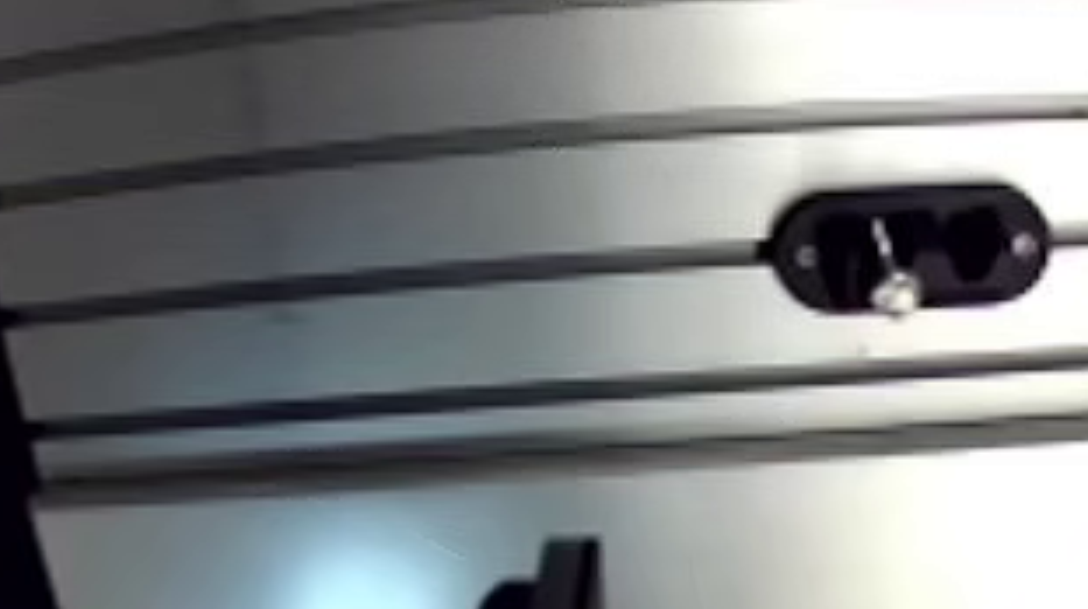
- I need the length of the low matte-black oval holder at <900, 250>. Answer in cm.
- ~10.9 cm.
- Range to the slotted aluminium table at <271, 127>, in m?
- ~0.474 m.
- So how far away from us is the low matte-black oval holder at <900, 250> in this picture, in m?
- ~0.481 m.
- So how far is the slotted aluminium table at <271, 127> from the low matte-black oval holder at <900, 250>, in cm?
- ~23.6 cm.
